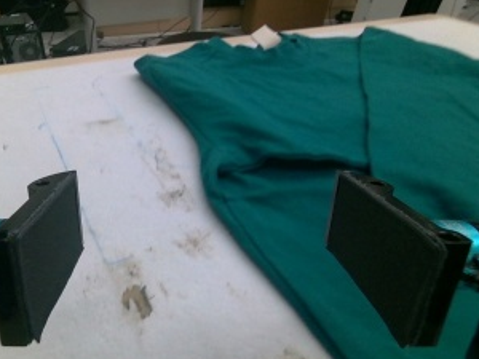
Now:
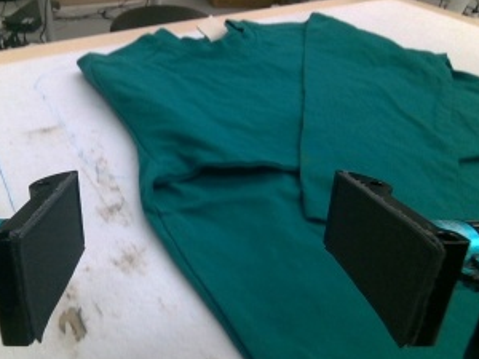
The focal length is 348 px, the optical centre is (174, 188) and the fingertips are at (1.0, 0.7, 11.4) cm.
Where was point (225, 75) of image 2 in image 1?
[281, 80]
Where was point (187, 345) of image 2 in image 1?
[262, 332]
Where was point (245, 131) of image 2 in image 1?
[307, 128]
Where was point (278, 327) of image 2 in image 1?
[364, 320]
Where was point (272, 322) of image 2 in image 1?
[357, 314]
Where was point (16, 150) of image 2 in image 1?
[76, 138]
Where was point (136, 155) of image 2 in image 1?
[196, 146]
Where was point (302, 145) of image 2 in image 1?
[370, 144]
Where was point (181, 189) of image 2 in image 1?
[244, 178]
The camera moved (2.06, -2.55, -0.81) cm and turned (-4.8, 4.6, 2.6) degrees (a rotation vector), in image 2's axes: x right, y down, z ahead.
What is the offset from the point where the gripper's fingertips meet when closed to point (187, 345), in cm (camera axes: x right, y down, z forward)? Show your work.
Same point in image 1: (262, 332)
Lens distortion: small
Without the rotation = (262, 332) rotated by (4.8, -4.6, -2.6) degrees = (236, 294)
Disparity in y = 294 − 345 = -51 px
Pixels from centre = 294 − 188 = 106 px
Depth = (focal length × move down − pixels from centre × move ahead) ÷ disparity = (348 × (-2.55) − 106 × (-0.81)) ÷ (-51) = (-887.4 − (-85.86)) ÷ (-51) = -801.54 ÷ (-51) = 15.7 cm
Right of the camera = (x − centre x) × depth ÷ focal length = (187 − 174) × 15.7 ÷ 348 = 0.6 cm
Down from the camera = (y − centre y) × depth ÷ focal length = (345 − 188) × 15.7 ÷ 348 = 7.1 cm
Offset = (right, down, depth) − fingertips = (0.6, 7.1, 15.7) − (1.0, 0.7, 11.4) = (-0.4, 6.4, 4.3) cm
Would closing now pinch that exact spot? no
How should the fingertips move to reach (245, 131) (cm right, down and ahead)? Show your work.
Same point in image 1: (307, 128)
Lens distortion: small
Without the rotation = (307, 128) rotated by (4.8, -4.6, -2.6) degrees = (275, 94)
Disparity in y = 94 − 131 = -37 px
Pixels from centre = 94 − 188 = -94 px
Depth = (focal length × move down − pixels from centre × move ahead) ÷ disparity = (348 × (-2.55) − (-94) × (-0.81)) ÷ (-37) = (-887.4 − 76.14) ÷ (-37) = -963.54 ÷ (-37) = 26.0 cm
Right of the camera = (x − centre x) × depth ÷ focal length = (245 − 174) × 26.0 ÷ 348 = 5.3 cm
Down from the camera = (y − centre y) × depth ÷ focal length = (131 − 188) × 26.0 ÷ 348 = -4.3 cm
Offset = (right, down, depth) − fingertips = (5.3, -4.3, 26.0) − (1.0, 0.7, 11.4) = (4.3, -5.0, 14.6) cm
Would closing now pinch that exact spot? no
